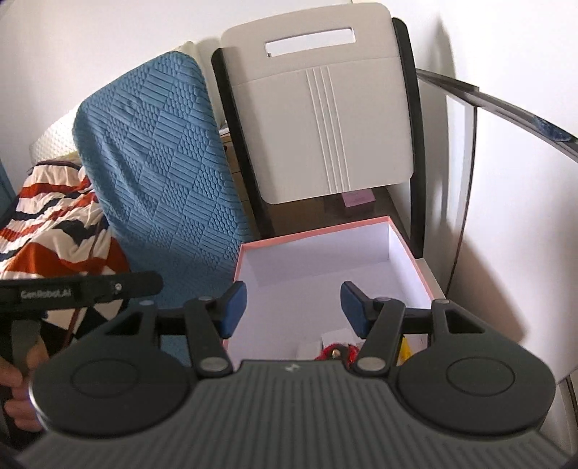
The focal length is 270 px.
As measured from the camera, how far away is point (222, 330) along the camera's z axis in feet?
0.280

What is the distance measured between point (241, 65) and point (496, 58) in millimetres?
404

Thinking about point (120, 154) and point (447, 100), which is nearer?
point (447, 100)

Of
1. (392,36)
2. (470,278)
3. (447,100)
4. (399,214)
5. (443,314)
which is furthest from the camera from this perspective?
(399,214)

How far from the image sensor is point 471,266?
444 mm

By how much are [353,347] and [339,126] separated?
35.2 centimetres

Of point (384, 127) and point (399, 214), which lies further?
point (399, 214)

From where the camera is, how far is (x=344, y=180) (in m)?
0.485

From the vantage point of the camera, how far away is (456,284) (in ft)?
1.714

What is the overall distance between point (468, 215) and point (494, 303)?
175 mm

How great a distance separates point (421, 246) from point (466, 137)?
0.865 ft

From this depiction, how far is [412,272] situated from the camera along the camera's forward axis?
410 millimetres

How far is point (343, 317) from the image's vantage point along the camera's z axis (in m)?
0.475

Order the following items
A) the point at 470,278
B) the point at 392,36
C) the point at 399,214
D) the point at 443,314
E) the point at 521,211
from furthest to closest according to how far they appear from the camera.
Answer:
1. the point at 399,214
2. the point at 470,278
3. the point at 392,36
4. the point at 521,211
5. the point at 443,314

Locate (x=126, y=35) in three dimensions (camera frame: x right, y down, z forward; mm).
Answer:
(-1063, -1184, 1130)

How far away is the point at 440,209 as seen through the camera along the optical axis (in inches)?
21.72

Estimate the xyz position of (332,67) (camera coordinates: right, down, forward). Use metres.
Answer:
(0.064, -0.256, 0.388)

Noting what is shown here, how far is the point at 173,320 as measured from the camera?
82 millimetres

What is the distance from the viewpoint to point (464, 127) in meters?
0.370

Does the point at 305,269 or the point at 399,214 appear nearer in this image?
the point at 305,269

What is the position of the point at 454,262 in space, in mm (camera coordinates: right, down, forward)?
(358, 91, 518)

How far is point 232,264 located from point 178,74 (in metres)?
0.409

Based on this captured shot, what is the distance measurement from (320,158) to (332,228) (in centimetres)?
14.0
